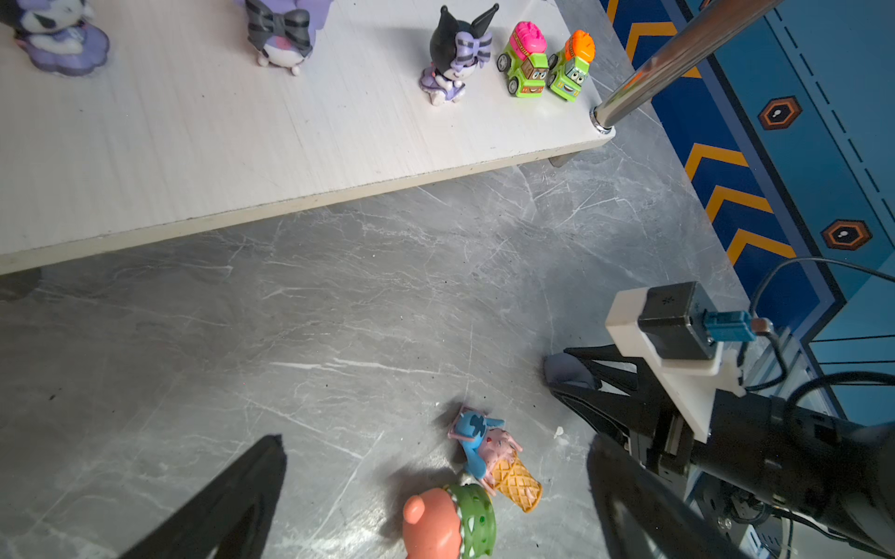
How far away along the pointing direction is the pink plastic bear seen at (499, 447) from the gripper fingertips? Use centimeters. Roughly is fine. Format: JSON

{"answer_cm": 9}

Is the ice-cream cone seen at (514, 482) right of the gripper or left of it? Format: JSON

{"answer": "right"}

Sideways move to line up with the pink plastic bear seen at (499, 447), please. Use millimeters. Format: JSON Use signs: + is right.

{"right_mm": 47}

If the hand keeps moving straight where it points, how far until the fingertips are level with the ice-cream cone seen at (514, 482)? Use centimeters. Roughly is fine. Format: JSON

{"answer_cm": 8}

